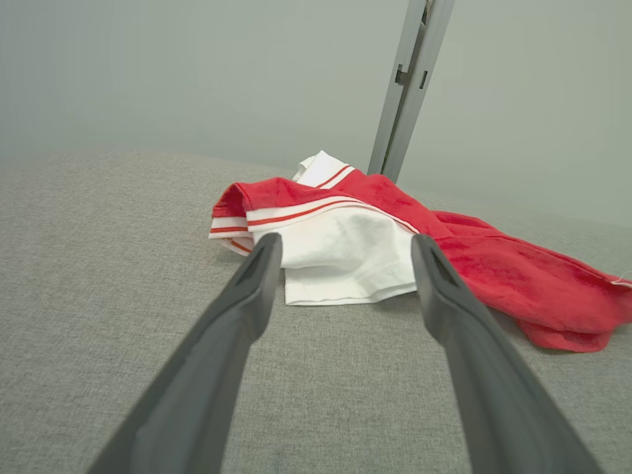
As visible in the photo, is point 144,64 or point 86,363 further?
point 144,64

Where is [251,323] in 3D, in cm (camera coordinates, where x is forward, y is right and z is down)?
(8.3, -1.6, 2.2)

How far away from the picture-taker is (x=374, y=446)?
17.4 centimetres

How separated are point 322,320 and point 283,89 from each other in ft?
1.830

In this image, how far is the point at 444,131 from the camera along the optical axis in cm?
69.6

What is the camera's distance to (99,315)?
21.3 cm

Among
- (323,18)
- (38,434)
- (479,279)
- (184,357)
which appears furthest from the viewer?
(323,18)

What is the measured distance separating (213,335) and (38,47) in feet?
2.744

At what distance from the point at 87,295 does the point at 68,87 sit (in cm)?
65.0

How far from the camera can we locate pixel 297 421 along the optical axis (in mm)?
179

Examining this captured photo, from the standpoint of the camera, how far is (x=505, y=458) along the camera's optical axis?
5.0cm

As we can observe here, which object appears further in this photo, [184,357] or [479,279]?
[479,279]

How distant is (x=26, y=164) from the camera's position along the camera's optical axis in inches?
14.70

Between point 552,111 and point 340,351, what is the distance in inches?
30.23

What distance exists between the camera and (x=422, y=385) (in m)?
0.203

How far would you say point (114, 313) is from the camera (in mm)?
216

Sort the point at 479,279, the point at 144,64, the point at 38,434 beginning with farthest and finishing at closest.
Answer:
the point at 144,64, the point at 479,279, the point at 38,434

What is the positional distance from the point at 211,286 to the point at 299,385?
0.099 metres

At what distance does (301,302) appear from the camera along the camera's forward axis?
0.784 ft

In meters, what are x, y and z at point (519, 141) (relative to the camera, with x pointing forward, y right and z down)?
(0.703, 0.474, -0.223)

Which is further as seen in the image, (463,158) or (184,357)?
(463,158)

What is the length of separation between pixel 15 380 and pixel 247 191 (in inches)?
6.60

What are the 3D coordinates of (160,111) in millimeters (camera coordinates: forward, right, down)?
(678, -325, -264)
